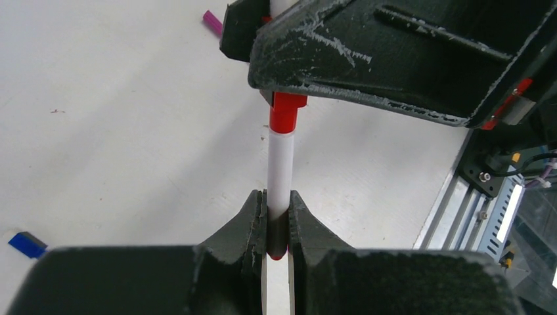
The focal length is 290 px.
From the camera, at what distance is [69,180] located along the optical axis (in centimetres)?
26.5

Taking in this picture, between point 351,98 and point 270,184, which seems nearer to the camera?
point 351,98

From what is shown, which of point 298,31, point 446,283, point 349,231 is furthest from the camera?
point 349,231

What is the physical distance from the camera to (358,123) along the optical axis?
365 mm

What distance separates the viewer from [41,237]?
0.252m

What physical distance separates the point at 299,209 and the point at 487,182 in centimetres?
40.5

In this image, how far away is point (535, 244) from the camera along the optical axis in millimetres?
413

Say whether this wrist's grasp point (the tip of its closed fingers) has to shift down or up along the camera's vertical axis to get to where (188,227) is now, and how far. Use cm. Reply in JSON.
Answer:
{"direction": "down", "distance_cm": 5.0}

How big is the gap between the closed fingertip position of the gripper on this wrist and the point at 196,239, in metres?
0.174

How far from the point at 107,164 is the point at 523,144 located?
0.512 metres

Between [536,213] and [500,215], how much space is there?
0.237ft

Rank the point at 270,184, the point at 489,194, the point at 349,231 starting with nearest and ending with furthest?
1. the point at 270,184
2. the point at 349,231
3. the point at 489,194

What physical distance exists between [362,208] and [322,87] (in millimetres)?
293

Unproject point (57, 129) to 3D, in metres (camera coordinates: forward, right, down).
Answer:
(0.270, -0.216, -0.029)

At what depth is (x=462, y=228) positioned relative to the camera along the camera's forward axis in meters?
0.383

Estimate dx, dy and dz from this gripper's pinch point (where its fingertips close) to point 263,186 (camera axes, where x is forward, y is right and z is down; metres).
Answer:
(0.167, -0.019, 0.010)

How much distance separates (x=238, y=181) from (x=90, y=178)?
143mm

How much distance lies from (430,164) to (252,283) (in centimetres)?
37.8

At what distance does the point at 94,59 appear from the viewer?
0.290 meters

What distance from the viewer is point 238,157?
0.314m

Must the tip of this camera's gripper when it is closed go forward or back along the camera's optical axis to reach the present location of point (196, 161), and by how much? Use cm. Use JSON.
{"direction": "forward", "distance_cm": 15.2}

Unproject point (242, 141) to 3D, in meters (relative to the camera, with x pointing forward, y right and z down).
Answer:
(0.319, -0.045, -0.021)

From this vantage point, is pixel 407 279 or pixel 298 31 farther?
pixel 298 31

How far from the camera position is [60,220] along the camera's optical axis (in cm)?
25.8

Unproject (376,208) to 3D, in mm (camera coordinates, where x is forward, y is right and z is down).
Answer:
(350, 115, 59)

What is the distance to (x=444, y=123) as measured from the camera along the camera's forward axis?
0.097m

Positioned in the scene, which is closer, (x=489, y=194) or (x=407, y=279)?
(x=407, y=279)
